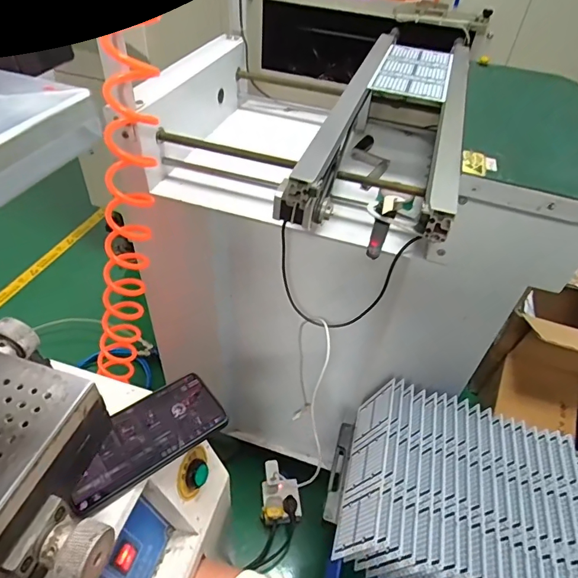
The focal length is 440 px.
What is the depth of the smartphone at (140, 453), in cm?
44.0
